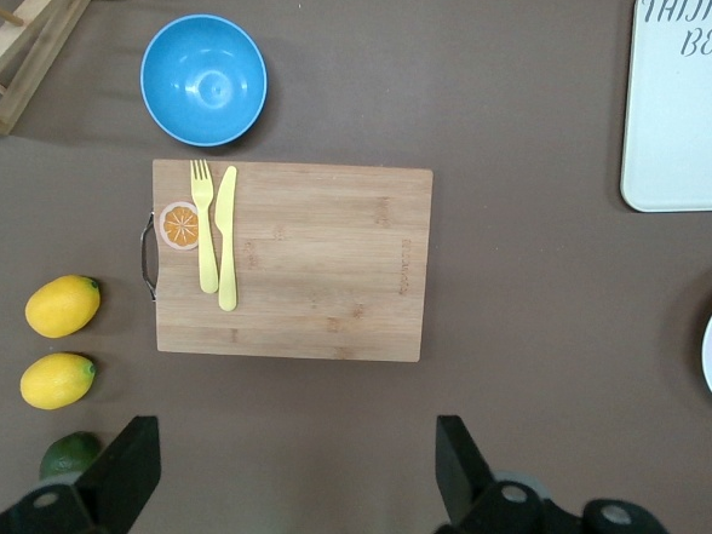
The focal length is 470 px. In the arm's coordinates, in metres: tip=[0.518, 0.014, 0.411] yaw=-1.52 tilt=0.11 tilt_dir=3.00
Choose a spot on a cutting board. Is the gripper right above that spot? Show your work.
Cutting board: pixel (331, 242)
Where the gripper would land: (326, 235)
Offset right in the picture ~ 0.005 m
Offset up in the picture ~ -0.009 m
Picture right, in the arm's axes = (cos(yaw), sin(yaw)) = (cos(-1.52), sin(-1.52)) = (0.051, -0.999)
Picture up, in the arm's axes = (-sin(yaw), cos(yaw)) = (0.999, 0.051)
Move = offset right * picture right + offset up * picture up = 0.005 * (0.051, -0.999) + (-0.009) * (0.999, 0.051) = (-0.009, -0.005) m
Target = tip + move = (0.518, 0.014) + (-0.009, -0.005) = (0.509, 0.009) m
Length of the move = sqrt((-0.009)**2 + (-0.005)**2) = 0.010 m
Lined up (within 0.02 m)? 0.010 < 0.02, so yes
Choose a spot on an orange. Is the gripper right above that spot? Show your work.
Orange: pixel (181, 216)
Where the gripper would land: (326, 235)
Offset right in the picture ~ -0.172 m
Offset up in the picture ~ 0.027 m
Picture right, in the arm's axes = (cos(yaw), sin(yaw)) = (cos(-1.52), sin(-1.52)) = (0.051, -0.999)
Picture up, in the arm's axes = (-sin(yaw), cos(yaw)) = (0.999, 0.051)
Move = offset right * picture right + offset up * picture up = -0.172 * (0.051, -0.999) + 0.027 * (0.999, 0.051) = (0.018, 0.173) m
Target = tip + move = (0.518, 0.014) + (0.018, 0.173) = (0.536, 0.187) m
Length of the move = sqrt(0.018**2 + 0.173**2) = 0.174 m
Lined up (within 0.02 m)? 0.174 >= 0.02, so no
